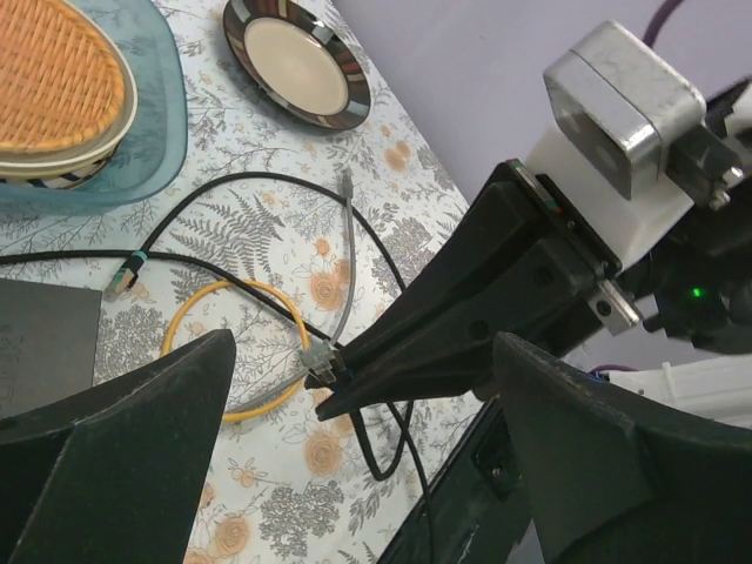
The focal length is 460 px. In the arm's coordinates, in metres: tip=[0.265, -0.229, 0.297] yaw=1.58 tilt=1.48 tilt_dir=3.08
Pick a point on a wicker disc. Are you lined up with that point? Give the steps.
Wicker disc: pixel (61, 75)
Spot straight below the gripper: (139, 473)
Error right in the image ≈ -0.150 m
Error up in the image ≈ 0.278 m
Image right, in the arm's axes = (cos(yaw), sin(yaw)) = (cos(1.58), sin(1.58)) = (-0.009, 1.000)
Image up, in the arm's axes = (-sin(yaw), cos(yaw)) = (-1.000, -0.009)
Move = error right × image right + error up × image up = -0.150 × (-0.009, 1.000) + 0.278 × (-1.000, -0.009) = (-0.277, -0.153) m
Goal = tip + move = (0.265, -0.229) + (-0.277, -0.153) = (-0.012, -0.382) m
Distance to move = √((-0.277)² + (-0.153)²) = 0.316 m
Lined up (within 0.02 m)? 0.316 ≥ 0.02, so no
